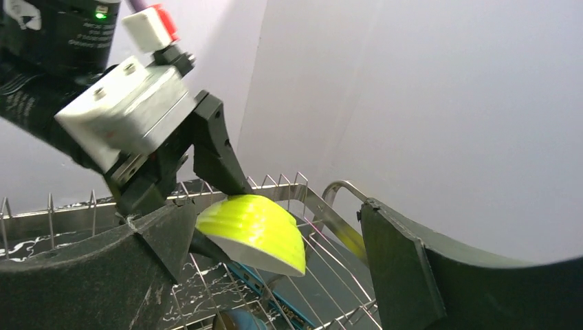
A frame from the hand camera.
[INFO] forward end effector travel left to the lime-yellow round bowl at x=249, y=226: 0.034 m
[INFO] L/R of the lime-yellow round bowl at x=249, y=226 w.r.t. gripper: Left
